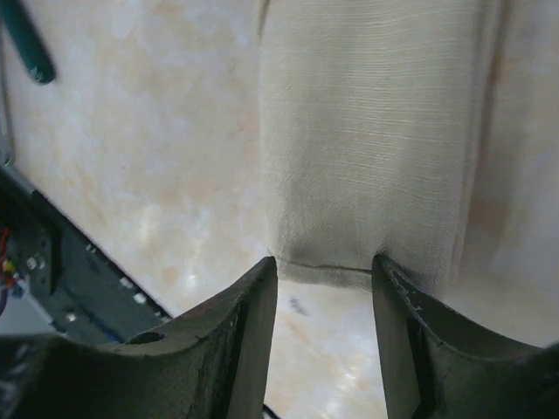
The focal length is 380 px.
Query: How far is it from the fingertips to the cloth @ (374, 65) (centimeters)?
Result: approx 7.6 cm
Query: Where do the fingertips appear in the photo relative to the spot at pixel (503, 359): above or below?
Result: In the photo, the fingertips are above the spot at pixel (503, 359).
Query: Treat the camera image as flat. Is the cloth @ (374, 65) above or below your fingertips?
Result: In the camera image, the cloth @ (374, 65) is above the fingertips.
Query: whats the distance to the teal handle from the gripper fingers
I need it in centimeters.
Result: I estimate 25.4 cm.
